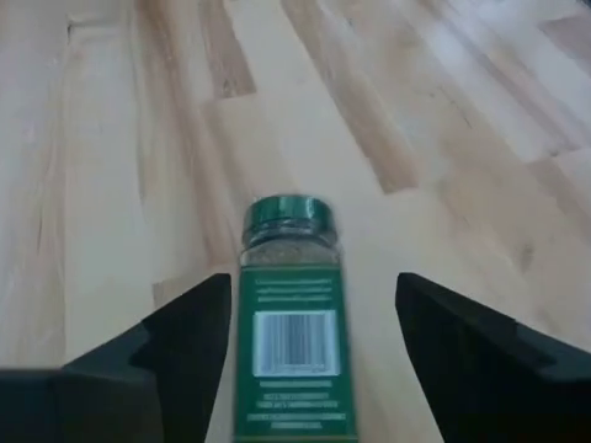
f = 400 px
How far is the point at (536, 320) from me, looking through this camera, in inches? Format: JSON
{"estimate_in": 7}

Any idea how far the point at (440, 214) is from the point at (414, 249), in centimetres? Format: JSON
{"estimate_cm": 3}

